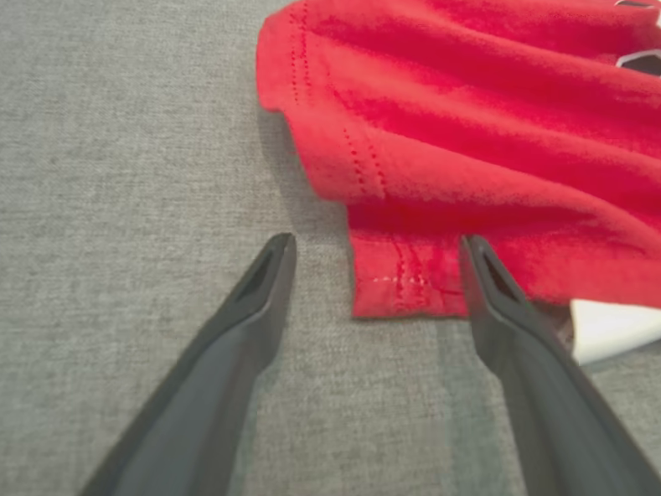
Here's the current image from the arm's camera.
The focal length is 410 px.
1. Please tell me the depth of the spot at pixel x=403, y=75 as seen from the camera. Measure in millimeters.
roughly 137mm
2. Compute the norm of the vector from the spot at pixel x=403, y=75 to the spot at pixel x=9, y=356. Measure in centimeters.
roughly 13.5cm
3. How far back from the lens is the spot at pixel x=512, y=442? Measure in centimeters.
roughly 9.5cm
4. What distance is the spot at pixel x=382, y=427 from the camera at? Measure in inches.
roughly 3.7in
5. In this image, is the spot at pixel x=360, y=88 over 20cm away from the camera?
no
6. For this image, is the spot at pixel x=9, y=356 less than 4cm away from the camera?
no
